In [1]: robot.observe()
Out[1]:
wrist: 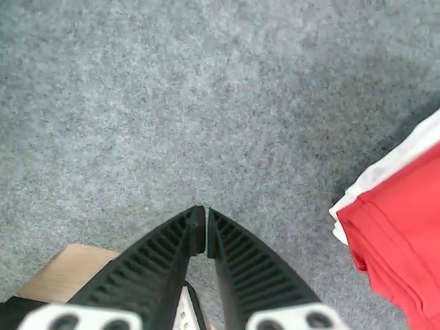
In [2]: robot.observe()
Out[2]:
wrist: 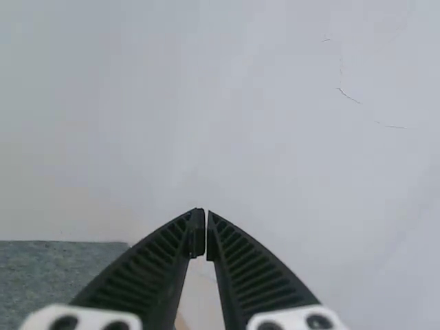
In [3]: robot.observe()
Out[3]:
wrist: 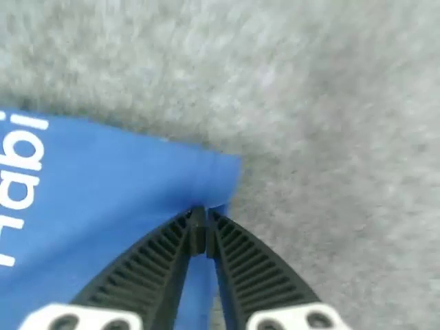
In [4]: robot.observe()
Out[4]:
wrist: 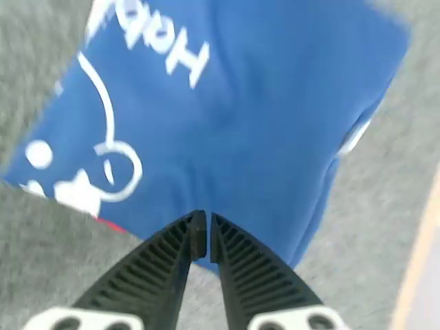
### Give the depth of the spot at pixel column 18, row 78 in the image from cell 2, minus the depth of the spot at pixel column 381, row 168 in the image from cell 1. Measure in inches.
7.8 inches

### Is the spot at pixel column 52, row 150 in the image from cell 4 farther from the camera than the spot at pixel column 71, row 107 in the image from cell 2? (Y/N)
N

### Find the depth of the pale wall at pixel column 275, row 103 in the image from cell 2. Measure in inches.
20.4 inches

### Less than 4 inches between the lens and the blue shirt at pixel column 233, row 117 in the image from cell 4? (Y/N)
N

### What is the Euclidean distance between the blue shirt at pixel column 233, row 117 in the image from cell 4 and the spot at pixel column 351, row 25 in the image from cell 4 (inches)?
3.7 inches

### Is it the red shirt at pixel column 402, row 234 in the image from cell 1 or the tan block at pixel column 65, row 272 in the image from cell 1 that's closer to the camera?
the red shirt

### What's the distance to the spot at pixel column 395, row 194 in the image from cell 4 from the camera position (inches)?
13.2 inches

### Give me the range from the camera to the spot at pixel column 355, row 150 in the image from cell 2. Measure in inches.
18.0 inches

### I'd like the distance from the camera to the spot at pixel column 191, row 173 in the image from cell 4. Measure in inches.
7.3 inches

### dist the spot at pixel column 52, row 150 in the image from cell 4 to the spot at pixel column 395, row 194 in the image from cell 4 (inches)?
12.8 inches

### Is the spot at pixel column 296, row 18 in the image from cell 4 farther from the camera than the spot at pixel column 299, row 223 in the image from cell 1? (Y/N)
N

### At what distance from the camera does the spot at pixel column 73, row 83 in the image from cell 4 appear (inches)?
6.2 inches

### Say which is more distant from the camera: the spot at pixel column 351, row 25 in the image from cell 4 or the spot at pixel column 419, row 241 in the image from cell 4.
the spot at pixel column 419, row 241 in the image from cell 4

